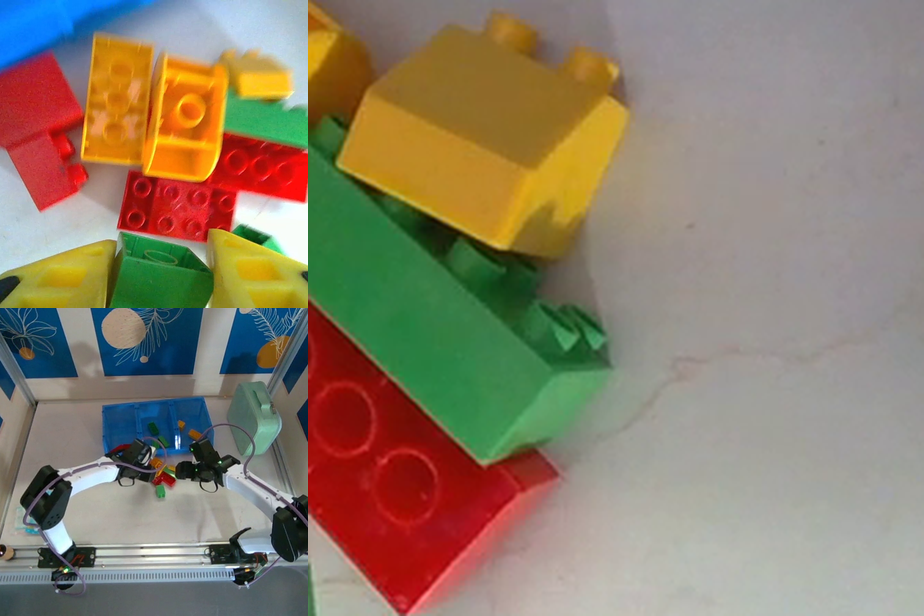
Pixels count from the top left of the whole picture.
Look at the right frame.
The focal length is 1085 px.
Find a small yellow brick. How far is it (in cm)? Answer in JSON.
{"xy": [488, 133], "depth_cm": 16.5}
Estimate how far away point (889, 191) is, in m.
0.175
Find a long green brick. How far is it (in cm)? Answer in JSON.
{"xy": [411, 295], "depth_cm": 16.8}
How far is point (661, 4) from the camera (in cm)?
18.6
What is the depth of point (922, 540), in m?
0.175
